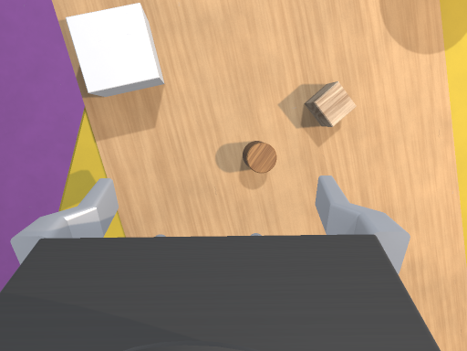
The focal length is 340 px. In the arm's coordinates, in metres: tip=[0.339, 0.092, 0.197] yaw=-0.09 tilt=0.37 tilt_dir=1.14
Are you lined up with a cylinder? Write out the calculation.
Cylinder: pixel (259, 156)
Going straight down, the gripper lands at: (205, 161)
Error right in the picture ≈ 0.043 m
Error up in the picture ≈ 0.005 m
Picture right, in the arm's axes = (cos(yaw), sin(yaw)) = (cos(-0.09), sin(-0.09)) = (0.996, -0.090)
Picture up, in the arm's axes = (-sin(yaw), cos(yaw)) = (0.090, 0.996)
Move = error right × picture right + error up × picture up = 0.043 × (0.996, -0.090) + 0.005 × (0.090, 0.996) = (0.043, 0.001) m
Goal = tip + move = (0.339, 0.092) + (0.043, 0.001) = (0.382, 0.093) m
Distance to move = √(0.043² + 0.001²) = 0.043 m
Lined up (within 0.02 m)? 0.043 ≥ 0.02, so no
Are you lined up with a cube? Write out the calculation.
Cube: pixel (115, 50)
Going straight down, the gripper lands at: (205, 161)
Error right in the picture ≈ -0.060 m
Error up in the picture ≈ 0.083 m
Picture right, in the arm's axes = (cos(yaw), sin(yaw)) = (cos(-0.09), sin(-0.09)) = (0.996, -0.090)
Picture up, in the arm's axes = (-sin(yaw), cos(yaw)) = (0.090, 0.996)
Move = error right × picture right + error up × picture up = -0.060 × (0.996, -0.090) + 0.083 × (0.090, 0.996) = (-0.052, 0.088) m
Goal = tip + move = (0.339, 0.092) + (-0.052, 0.088) = (0.287, 0.180) m
Distance to move = √((-0.052)² + 0.088²) = 0.102 m
Lined up (within 0.02 m)? 0.102 ≥ 0.02, so no
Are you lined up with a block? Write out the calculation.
Block: pixel (330, 104)
Going straight down, the gripper lands at: (205, 161)
Error right in the picture ≈ 0.101 m
Error up in the picture ≈ 0.046 m
Picture right, in the arm's axes = (cos(yaw), sin(yaw)) = (cos(-0.09), sin(-0.09)) = (0.996, -0.090)
Picture up, in the arm's axes = (-sin(yaw), cos(yaw)) = (0.090, 0.996)
Move = error right × picture right + error up × picture up = 0.101 × (0.996, -0.090) + 0.046 × (0.090, 0.996) = (0.105, 0.037) m
Goal = tip + move = (0.339, 0.092) + (0.105, 0.037) = (0.444, 0.129) m
Distance to move = √(0.105² + 0.037²) = 0.111 m
Lined up (within 0.02 m)? 0.111 ≥ 0.02, so no
